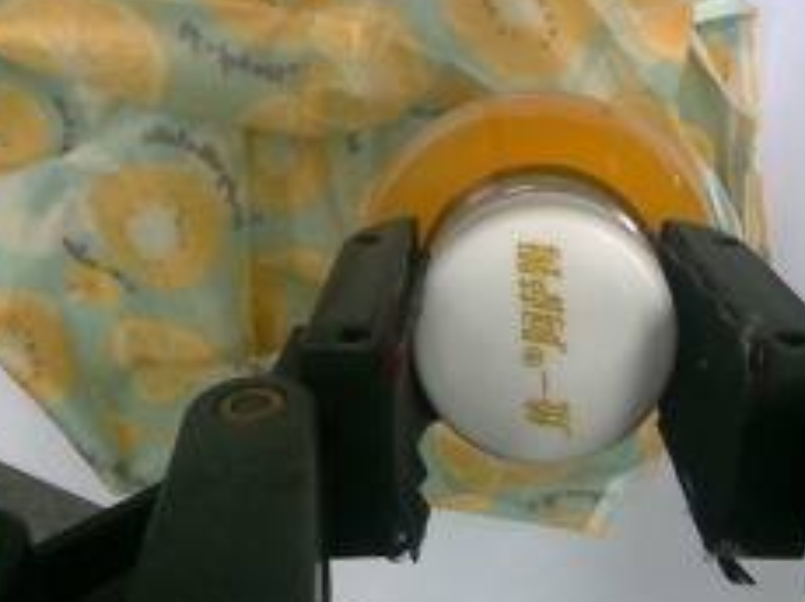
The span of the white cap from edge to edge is 3.0 cm.
